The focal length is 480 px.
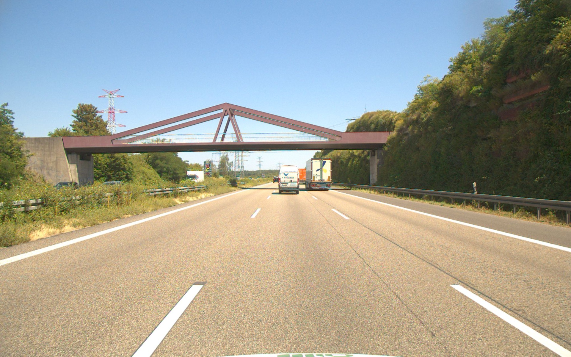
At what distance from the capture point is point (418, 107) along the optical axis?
50.3 meters

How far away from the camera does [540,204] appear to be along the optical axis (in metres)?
18.6

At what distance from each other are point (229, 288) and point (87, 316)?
200 centimetres

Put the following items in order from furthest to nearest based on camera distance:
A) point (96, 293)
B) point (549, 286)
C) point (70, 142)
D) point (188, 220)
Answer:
1. point (70, 142)
2. point (188, 220)
3. point (549, 286)
4. point (96, 293)

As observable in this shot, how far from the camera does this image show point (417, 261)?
9.06 metres

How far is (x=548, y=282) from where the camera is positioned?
23.9 ft

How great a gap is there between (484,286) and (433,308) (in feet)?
5.56

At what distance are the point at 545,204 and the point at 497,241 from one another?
7.84 meters

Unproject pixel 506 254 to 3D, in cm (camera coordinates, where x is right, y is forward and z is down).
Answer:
(446, 991, 155)

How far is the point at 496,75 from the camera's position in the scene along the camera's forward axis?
31.2 metres

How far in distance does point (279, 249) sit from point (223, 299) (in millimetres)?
4331

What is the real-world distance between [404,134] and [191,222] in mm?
44162

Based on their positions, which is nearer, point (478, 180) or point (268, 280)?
point (268, 280)

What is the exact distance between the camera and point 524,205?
75.2 feet

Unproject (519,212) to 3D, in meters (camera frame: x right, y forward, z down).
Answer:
(10.20, 21.39, 1.56)

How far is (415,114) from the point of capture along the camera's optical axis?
50.9 metres

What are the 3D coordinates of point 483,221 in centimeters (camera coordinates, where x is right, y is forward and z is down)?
(693, 1726, 159)

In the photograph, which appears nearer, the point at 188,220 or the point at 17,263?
the point at 17,263

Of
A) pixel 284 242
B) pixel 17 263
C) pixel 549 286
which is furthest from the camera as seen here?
pixel 284 242

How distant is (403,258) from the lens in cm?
942

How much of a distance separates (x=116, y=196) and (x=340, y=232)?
1203 cm

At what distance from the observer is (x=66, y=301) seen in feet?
19.8
